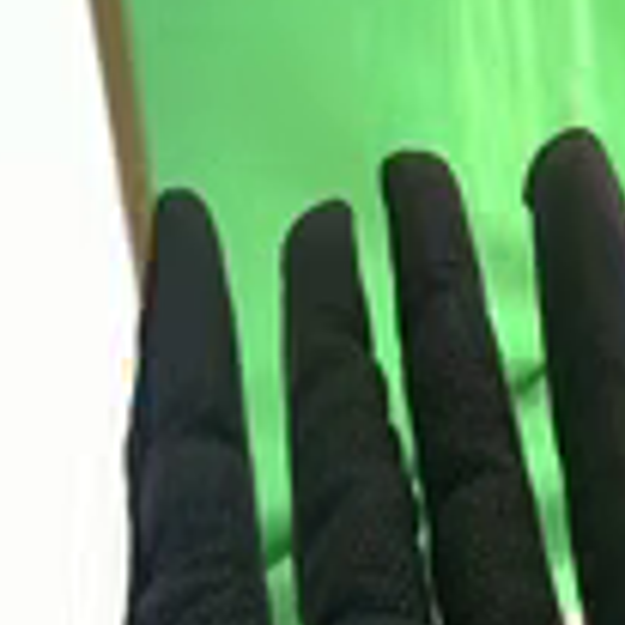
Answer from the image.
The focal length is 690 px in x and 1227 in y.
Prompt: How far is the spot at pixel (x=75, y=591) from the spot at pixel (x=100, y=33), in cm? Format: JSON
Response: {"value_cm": 20.0}

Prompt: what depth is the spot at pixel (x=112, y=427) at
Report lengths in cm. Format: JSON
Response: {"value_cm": 42.4}

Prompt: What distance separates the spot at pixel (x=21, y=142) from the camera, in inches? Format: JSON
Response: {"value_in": 14.5}

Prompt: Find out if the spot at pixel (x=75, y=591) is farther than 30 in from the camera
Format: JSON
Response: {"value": false}

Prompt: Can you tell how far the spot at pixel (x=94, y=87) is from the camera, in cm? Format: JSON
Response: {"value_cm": 44.6}

